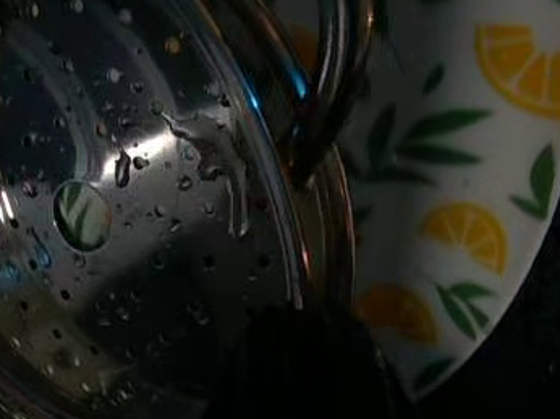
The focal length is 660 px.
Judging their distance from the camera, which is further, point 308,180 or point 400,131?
point 400,131

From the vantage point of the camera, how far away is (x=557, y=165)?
12.6 cm

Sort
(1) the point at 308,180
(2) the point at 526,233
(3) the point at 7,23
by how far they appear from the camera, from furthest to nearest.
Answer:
(3) the point at 7,23
(2) the point at 526,233
(1) the point at 308,180

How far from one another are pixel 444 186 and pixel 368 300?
0.031m

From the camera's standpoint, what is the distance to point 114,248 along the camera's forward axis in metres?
0.167

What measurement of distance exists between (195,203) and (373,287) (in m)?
0.044

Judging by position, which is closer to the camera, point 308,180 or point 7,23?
point 308,180

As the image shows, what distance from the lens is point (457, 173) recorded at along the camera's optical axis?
13.7cm

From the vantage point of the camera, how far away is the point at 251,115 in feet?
0.291

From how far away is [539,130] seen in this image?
0.126 metres

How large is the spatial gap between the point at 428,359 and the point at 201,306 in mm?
54

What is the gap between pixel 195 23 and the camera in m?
0.087

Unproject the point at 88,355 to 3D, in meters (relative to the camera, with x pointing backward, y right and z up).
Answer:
(-0.183, -0.055, -0.041)

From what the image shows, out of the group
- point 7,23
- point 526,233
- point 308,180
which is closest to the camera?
point 308,180

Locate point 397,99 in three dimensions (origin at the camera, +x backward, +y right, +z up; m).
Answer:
(-0.140, 0.024, 0.023)

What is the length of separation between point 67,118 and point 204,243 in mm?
48

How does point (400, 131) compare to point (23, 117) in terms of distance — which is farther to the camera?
point (23, 117)

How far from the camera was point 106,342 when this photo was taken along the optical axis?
0.586ft

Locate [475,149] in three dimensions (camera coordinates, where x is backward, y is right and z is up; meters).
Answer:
(-0.134, 0.039, 0.012)

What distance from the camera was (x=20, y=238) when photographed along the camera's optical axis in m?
0.183

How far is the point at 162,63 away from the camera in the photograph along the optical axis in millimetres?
142

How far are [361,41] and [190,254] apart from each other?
7.6 cm

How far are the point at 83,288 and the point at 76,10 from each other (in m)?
0.073
